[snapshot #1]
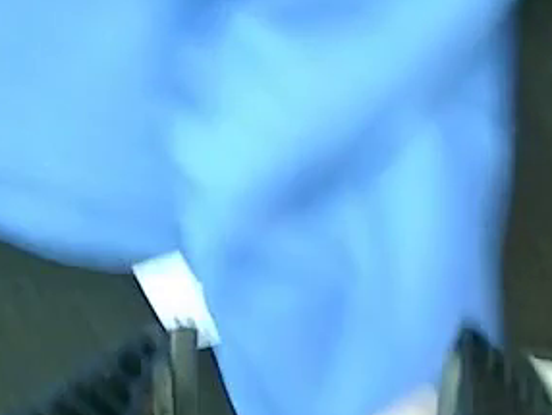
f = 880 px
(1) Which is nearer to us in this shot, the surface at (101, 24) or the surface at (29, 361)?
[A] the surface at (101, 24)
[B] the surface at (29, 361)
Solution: A
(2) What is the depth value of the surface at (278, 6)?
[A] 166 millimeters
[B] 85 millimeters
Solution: A
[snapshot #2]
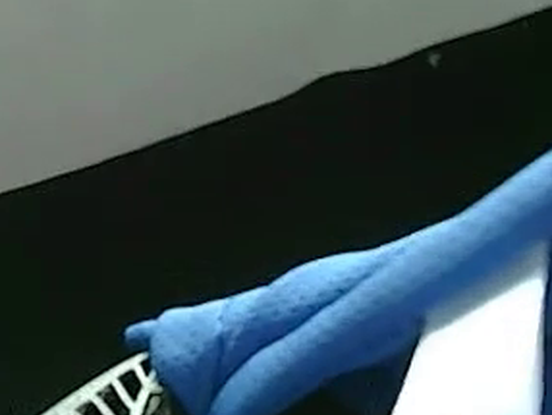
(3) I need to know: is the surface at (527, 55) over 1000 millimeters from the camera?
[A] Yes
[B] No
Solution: B
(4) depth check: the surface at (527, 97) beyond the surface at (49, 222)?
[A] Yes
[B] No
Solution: B
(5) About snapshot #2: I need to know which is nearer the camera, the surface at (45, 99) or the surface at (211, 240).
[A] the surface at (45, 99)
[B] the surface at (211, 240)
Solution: B
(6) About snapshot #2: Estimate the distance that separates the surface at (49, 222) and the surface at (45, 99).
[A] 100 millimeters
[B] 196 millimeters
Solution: A
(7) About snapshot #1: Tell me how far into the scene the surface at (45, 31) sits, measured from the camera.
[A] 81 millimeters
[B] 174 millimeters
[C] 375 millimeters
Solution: B
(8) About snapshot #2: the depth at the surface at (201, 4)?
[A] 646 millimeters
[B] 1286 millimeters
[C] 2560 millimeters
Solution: A
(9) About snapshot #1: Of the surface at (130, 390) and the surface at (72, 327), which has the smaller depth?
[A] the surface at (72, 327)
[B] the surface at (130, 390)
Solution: B
